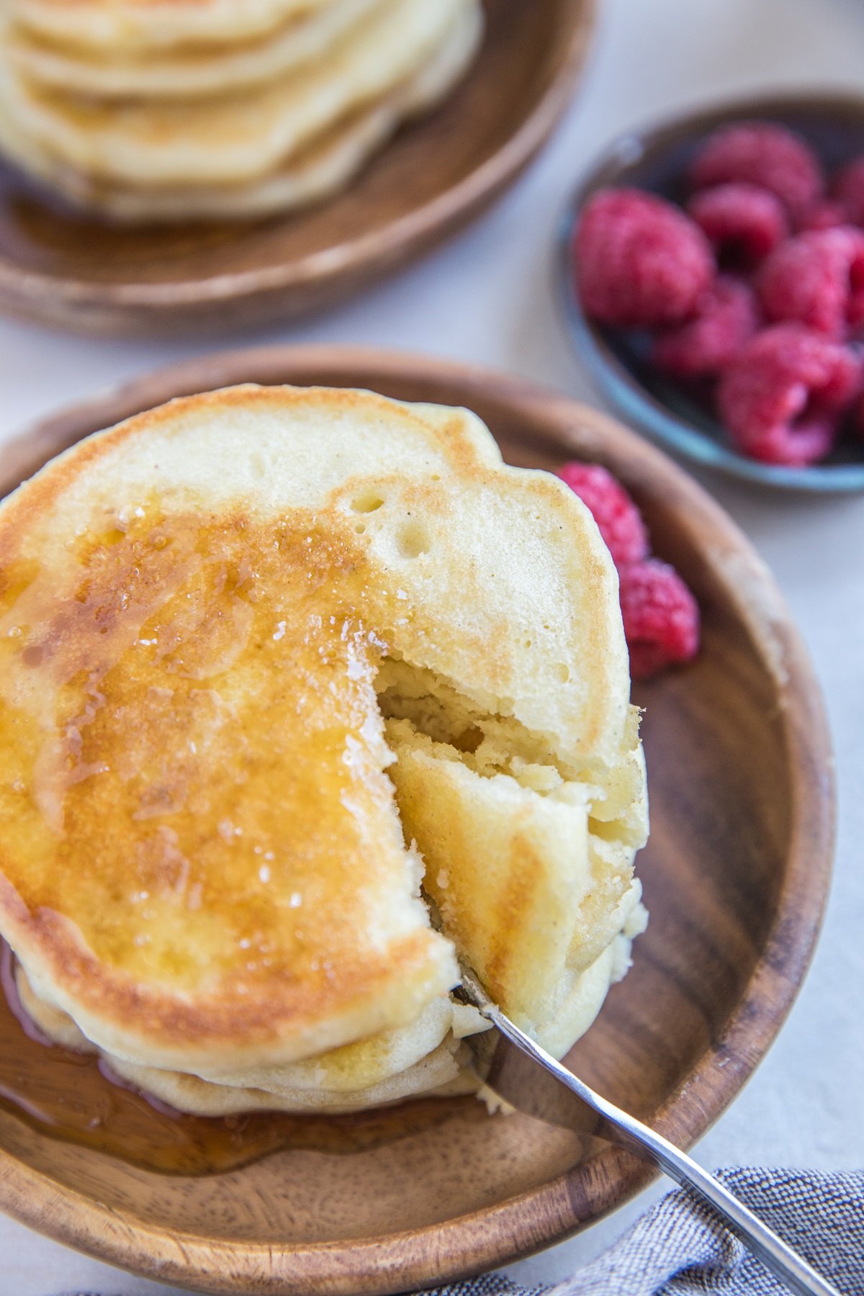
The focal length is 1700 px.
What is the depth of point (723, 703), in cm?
22.6
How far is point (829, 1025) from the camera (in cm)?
22.6
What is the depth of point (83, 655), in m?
0.199
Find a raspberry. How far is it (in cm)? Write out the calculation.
Pixel: (639, 259)
Endpoints: (585, 207), (692, 309)
Size in the image = sqrt((692 - 585)**2 + (309 - 207)**2) = 148 px
Physical size ~ 2.2 cm
Distance = focal length * physical size / size in the image = 1700 * 2.2 / 148 = 25.3 cm
